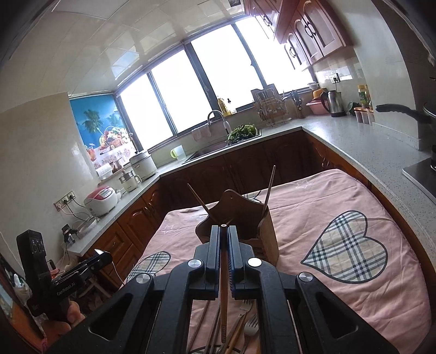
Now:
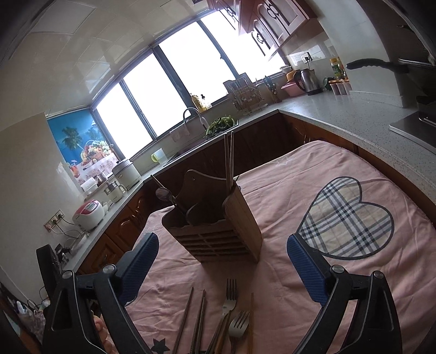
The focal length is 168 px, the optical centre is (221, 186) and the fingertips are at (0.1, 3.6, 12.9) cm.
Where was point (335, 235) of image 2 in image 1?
[339, 261]
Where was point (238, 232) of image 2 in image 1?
[265, 250]
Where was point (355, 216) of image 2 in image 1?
[358, 248]
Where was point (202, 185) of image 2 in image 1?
[238, 204]
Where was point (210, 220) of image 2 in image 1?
[242, 236]
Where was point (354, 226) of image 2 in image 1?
[355, 256]
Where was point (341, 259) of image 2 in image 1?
[341, 281]
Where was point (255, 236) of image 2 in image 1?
[274, 253]
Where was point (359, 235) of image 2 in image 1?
[358, 264]
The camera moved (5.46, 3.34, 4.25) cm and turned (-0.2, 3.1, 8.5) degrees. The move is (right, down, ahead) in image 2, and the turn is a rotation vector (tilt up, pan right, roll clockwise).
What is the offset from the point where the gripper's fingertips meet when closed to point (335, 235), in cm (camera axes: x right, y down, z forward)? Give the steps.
Match in image 1: (339, 261)
Lens distortion: too large to triangulate
Depth by eye ≈ 22.5 cm
Right of the camera ≈ 19.1 cm
Down from the camera ≈ 8.2 cm
From the fingertips = (right, down, depth) − fingertips = (19.1, 8.2, 22.5) − (0.1, 3.6, 12.9) = (19.0, 4.6, 9.6) cm
Between the fingers? no
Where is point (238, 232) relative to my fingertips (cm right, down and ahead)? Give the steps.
Match in image 1: (265, 250)
Lens distortion: too large to triangulate
Depth by eye ≈ 24.7 cm
Right of the camera ≈ 2.6 cm
Down from the camera ≈ 6.9 cm
From the fingertips = (right, down, depth) − fingertips = (2.6, 6.9, 24.7) − (0.1, 3.6, 12.9) = (2.5, 3.3, 11.8) cm
Between the fingers? no
